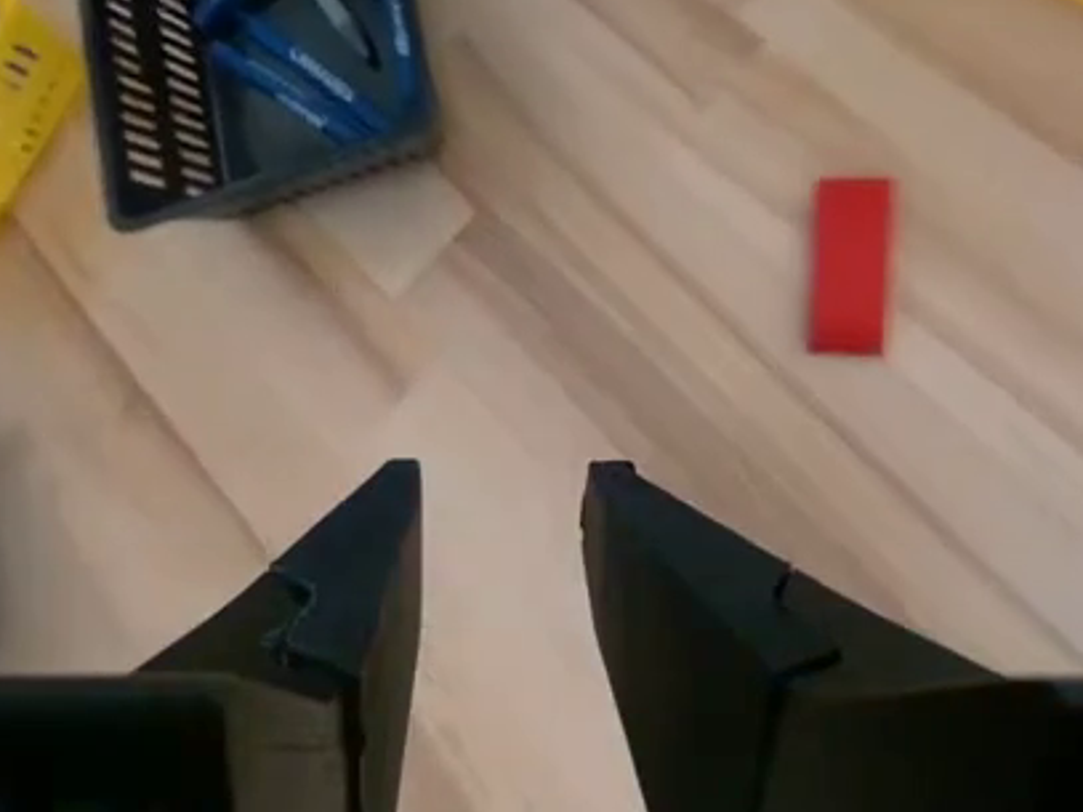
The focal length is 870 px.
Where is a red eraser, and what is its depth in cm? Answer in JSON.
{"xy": [852, 198], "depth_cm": 24.2}
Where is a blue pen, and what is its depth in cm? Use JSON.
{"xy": [256, 25], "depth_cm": 31.5}
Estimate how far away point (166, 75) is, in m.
0.306
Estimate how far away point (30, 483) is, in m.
0.343
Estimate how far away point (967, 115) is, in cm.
23.9
